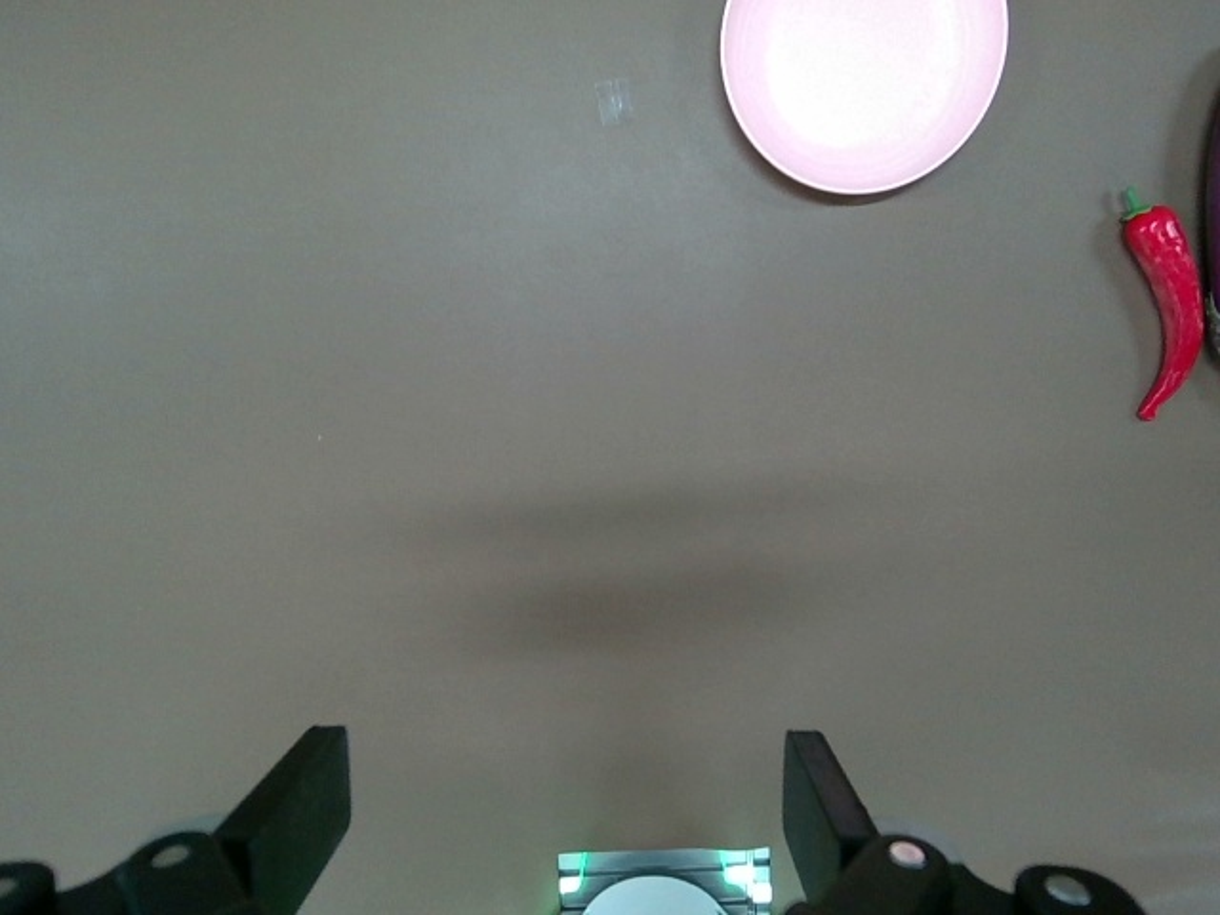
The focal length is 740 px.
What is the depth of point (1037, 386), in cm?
57.6
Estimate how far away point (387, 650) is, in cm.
63.8
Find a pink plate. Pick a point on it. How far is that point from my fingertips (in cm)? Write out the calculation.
Where the fingertips would meet: at (569, 745), depth ≈ 16.4 cm
Pink plate: at (864, 86), depth ≈ 52.8 cm
Ahead = object depth - fingertip depth = 52.8 - 16.4 = 36.4 cm
Right of the fingertips ≈ 18.9 cm
Down from the fingertips ≈ -33.5 cm
Total distance = √(ahead² + right² + down²) = √(36.4² + 18.9² + (-33.5)²) = 53.0 cm
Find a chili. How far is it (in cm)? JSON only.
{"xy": [1165, 307], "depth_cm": 55.3}
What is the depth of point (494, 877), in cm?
68.4
